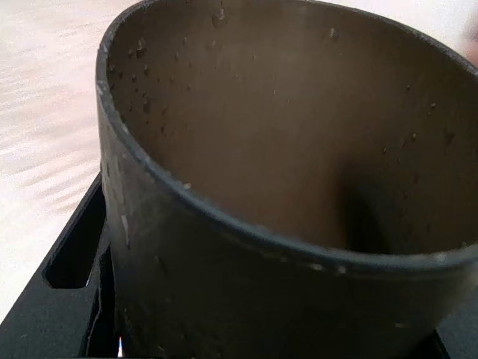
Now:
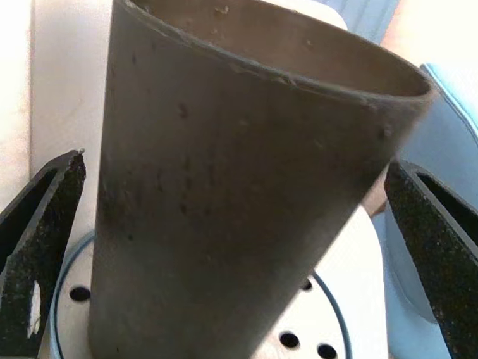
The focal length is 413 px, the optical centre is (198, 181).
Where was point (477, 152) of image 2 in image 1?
out of view
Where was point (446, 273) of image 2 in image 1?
on the gripper
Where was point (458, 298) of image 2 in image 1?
on the gripper
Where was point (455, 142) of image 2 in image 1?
out of view
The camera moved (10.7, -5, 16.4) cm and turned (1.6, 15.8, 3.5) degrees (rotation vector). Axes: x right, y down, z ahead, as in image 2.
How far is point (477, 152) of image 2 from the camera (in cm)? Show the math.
Same point in image 1: out of view, so can't triangulate
Depth by eye ≈ 62.0 cm
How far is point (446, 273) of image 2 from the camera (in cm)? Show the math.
Same point in image 1: it moves with the camera, so can't triangulate
Depth by eye ≈ 9.4 cm
